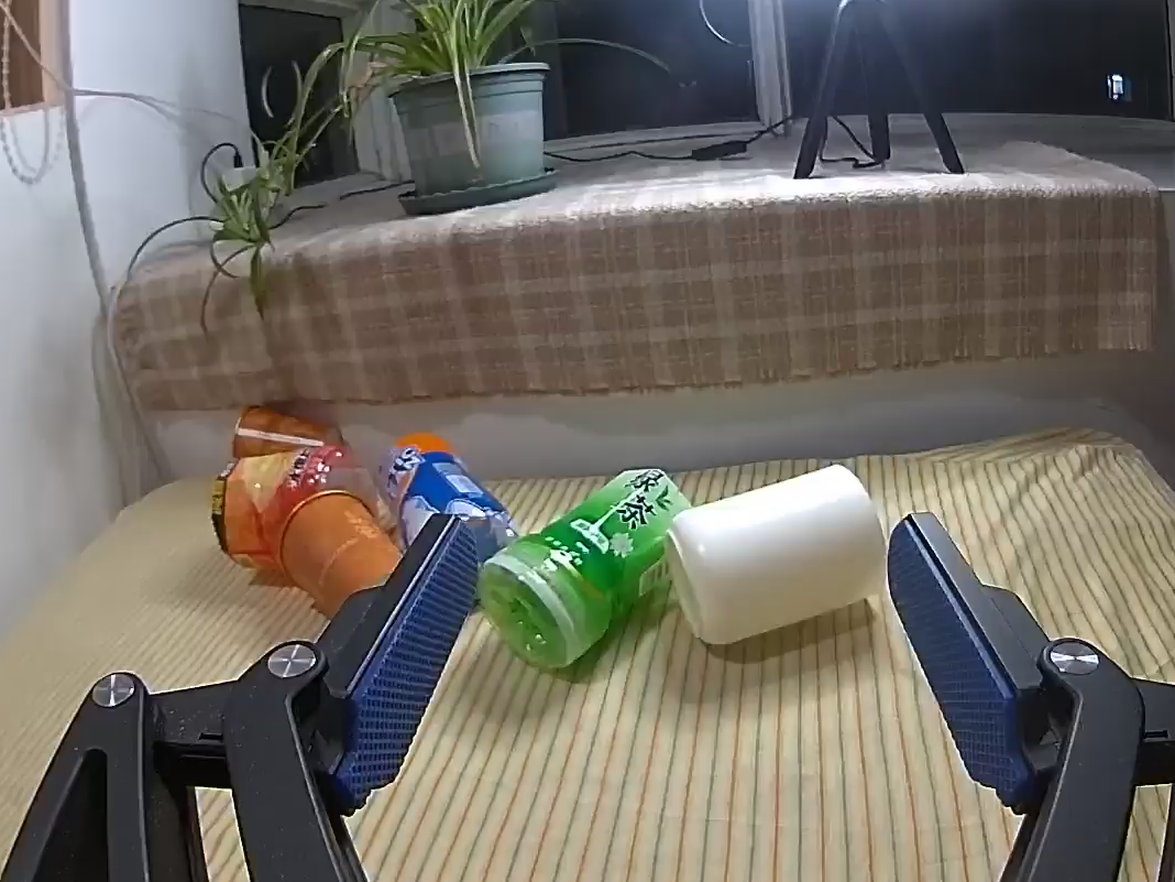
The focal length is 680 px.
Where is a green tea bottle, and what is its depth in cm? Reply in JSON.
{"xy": [577, 567], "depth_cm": 30.1}
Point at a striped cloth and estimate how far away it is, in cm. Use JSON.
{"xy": [698, 802], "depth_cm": 22.5}
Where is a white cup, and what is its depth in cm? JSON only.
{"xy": [777, 554], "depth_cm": 29.3}
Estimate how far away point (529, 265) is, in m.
0.450
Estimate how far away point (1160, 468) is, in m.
0.491
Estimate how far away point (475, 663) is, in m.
0.309
